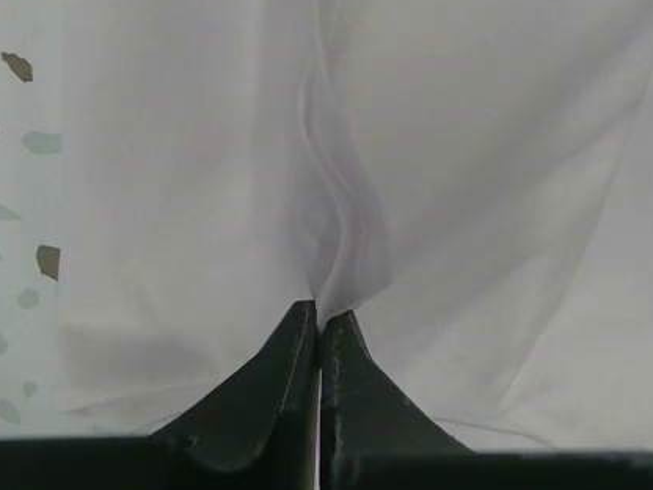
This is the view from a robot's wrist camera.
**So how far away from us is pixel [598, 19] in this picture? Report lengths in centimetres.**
Around 15.7 centimetres.

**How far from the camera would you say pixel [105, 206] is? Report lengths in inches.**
Around 7.8 inches.

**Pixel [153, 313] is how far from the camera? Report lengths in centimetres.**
Around 21.6 centimetres.

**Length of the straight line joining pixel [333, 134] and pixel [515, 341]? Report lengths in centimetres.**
Around 9.8 centimetres.

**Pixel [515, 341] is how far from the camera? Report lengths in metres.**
Around 0.211 metres.

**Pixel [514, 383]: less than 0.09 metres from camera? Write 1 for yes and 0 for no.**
0

